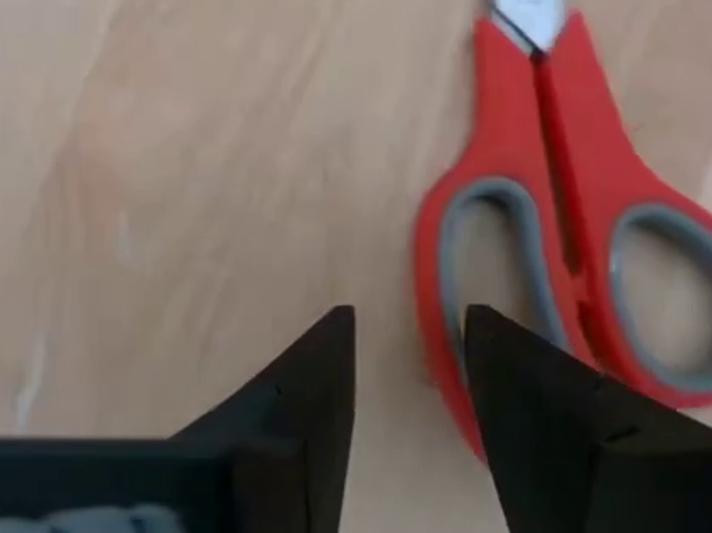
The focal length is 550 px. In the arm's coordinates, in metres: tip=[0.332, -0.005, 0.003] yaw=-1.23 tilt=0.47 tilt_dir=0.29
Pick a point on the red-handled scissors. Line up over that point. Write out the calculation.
Red-handled scissors: pixel (545, 103)
Where the gripper would land: (400, 323)
Gap right in the picture ≈ 0.032 m
Gap up in the picture ≈ 0.048 m
Picture right, in the arm's axes = (cos(yaw), sin(yaw)) = (cos(-1.23), sin(-1.23)) = (0.334, -0.942)
Picture up, in the arm's axes = (-sin(yaw), cos(yaw)) = (0.942, 0.334)
Move = gap right × picture right + gap up × picture up = 0.032 × (0.334, -0.942) + 0.048 × (0.942, 0.334) = (0.056, -0.014) m
Goal = tip + move = (0.332, -0.005) + (0.056, -0.014) = (0.388, -0.019) m
Distance to move = √(0.056² + (-0.014)²) = 0.058 m
Lined up before the move (within 0.02 m)? 0.058 ≥ 0.02, so no
